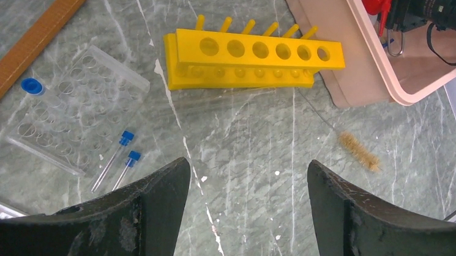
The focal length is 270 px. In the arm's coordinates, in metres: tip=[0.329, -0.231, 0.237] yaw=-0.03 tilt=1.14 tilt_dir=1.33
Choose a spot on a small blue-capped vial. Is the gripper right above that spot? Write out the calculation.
Small blue-capped vial: pixel (31, 86)
Going straight down, the gripper lands at: (186, 175)
Offset right in the picture: about -0.153 m
Offset up in the picture: about 0.072 m
Picture right, in the arm's axes = (cos(yaw), sin(yaw)) = (cos(-0.03), sin(-0.03)) = (1.000, -0.030)
Picture up, in the arm's axes = (-sin(yaw), cos(yaw)) = (0.030, 1.000)
Move = offset right * picture right + offset up * picture up = -0.153 * (1.000, -0.030) + 0.072 * (0.030, 1.000) = (-0.151, 0.077) m
Target = tip + move = (0.329, -0.231) + (-0.151, 0.077) = (0.178, -0.154) m
Length of the move = sqrt((-0.151)^2 + 0.077^2) = 0.169 m
Lined up (within 0.02 m)? 0.169 >= 0.02, so no
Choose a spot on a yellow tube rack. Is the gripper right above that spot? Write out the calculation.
Yellow tube rack: pixel (257, 56)
Going straight down, the gripper lands at: (186, 175)
Offset right in the picture: about 0.067 m
Offset up in the picture: about 0.148 m
Picture right, in the arm's axes = (cos(yaw), sin(yaw)) = (cos(-0.03), sin(-0.03)) = (1.000, -0.030)
Picture up, in the arm's axes = (-sin(yaw), cos(yaw)) = (0.030, 1.000)
Move = offset right * picture right + offset up * picture up = 0.067 * (1.000, -0.030) + 0.148 * (0.030, 1.000) = (0.071, 0.146) m
Target = tip + move = (0.329, -0.231) + (0.071, 0.146) = (0.400, -0.085) m
Length of the move = sqrt(0.071^2 + 0.146^2) = 0.162 m
Lined up (within 0.02 m)? 0.162 >= 0.02, so no
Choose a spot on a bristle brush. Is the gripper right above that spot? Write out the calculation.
Bristle brush: pixel (358, 151)
Going straight down, the gripper lands at: (186, 175)
Offset right in the picture: about 0.302 m
Offset up in the picture: about 0.049 m
Picture right, in the arm's axes = (cos(yaw), sin(yaw)) = (cos(-0.03), sin(-0.03)) = (1.000, -0.030)
Picture up, in the arm's axes = (-sin(yaw), cos(yaw)) = (0.030, 1.000)
Move = offset right * picture right + offset up * picture up = 0.302 * (1.000, -0.030) + 0.049 * (0.030, 1.000) = (0.303, 0.040) m
Target = tip + move = (0.329, -0.231) + (0.303, 0.040) = (0.632, -0.191) m
Length of the move = sqrt(0.303^2 + 0.040^2) = 0.306 m
Lined up (within 0.02 m)? 0.306 >= 0.02, so no
